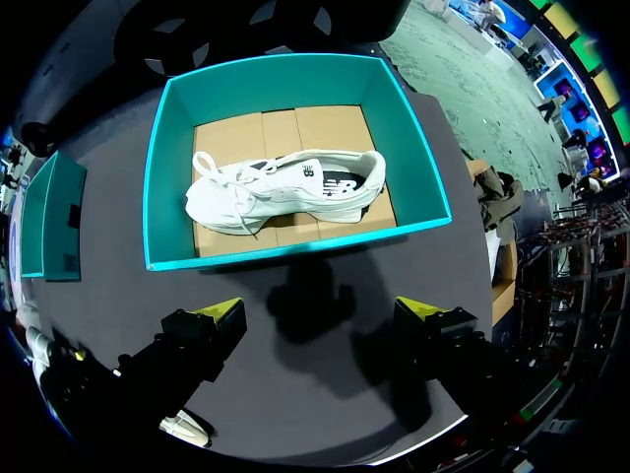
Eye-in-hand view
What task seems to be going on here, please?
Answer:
Packing shoes into a box
Tell me the distance from the viewpoint to pixel 425,84. Tell me briefly.
Answer:
Pixel 425,84 appears at a camera distance of 1485 mm.
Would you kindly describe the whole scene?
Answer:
A robot with two dark grippers is working over a dark grey table, where an open teal box holds a white shoe on a brown lining. Another teal box piece sits to the left, and another light-coloured shoe is partly visible near the bottom. In the background there is a worn pale green floor, with bright screens and some people at the upper right.
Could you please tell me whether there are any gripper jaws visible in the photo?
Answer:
Yes, two dark grippers with yellow-green tips are visible.
